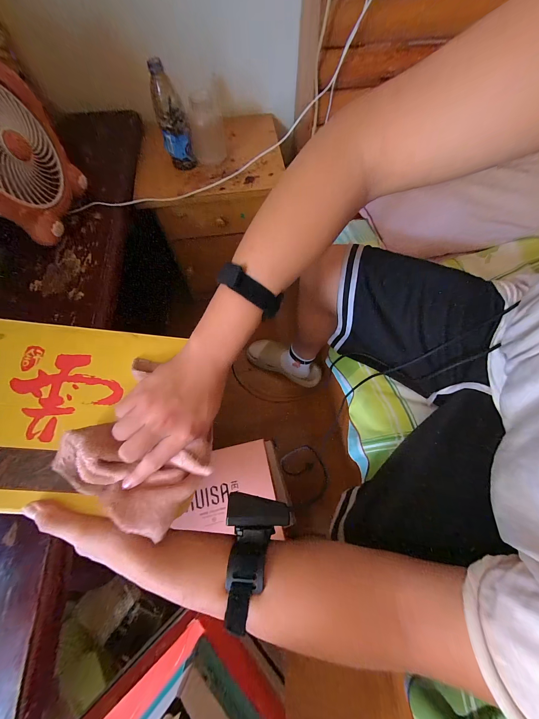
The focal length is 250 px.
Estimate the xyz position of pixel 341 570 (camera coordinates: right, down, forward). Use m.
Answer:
(0.068, 0.200, 0.238)

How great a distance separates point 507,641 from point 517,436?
0.174 meters

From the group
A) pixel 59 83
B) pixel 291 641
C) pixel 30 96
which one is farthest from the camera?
pixel 59 83

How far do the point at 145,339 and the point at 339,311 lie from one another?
0.331 m

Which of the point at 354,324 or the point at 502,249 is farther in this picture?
the point at 502,249

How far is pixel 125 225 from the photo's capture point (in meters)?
0.639

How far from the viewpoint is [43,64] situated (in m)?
0.626

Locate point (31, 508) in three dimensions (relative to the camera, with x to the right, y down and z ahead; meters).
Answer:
(-0.236, 0.147, 0.249)

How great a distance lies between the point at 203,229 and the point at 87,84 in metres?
0.446

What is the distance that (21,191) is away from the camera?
45.1 cm

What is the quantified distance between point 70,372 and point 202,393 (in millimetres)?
192

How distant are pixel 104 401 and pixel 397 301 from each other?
46.5 centimetres

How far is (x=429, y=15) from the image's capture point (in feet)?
1.774

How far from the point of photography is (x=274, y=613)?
8.85 inches

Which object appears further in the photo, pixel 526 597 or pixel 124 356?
pixel 124 356

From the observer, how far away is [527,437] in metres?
0.240

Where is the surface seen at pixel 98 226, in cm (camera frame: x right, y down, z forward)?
(-39.7, -30.9, 58.4)

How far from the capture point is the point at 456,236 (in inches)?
22.20

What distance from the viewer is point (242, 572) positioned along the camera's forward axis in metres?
0.240

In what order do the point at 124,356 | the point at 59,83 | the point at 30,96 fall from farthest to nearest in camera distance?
the point at 59,83 → the point at 30,96 → the point at 124,356

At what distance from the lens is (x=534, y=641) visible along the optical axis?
147mm

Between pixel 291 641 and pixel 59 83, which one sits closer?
pixel 291 641

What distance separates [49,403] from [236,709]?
0.494 meters
